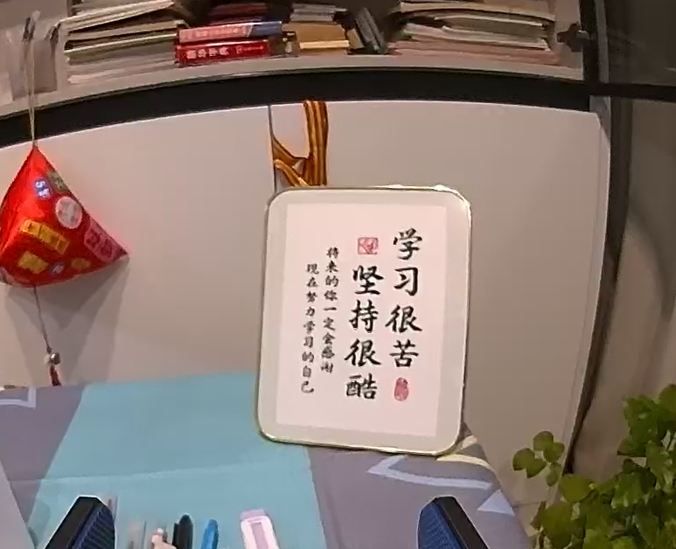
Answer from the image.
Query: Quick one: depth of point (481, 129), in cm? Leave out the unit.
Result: 77.0
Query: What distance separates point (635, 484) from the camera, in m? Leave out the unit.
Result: 0.481
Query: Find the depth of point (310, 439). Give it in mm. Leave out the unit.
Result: 479
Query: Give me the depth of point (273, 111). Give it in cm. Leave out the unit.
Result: 73.1
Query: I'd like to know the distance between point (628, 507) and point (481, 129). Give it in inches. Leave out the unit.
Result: 21.5
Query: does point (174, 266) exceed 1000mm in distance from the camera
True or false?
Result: False
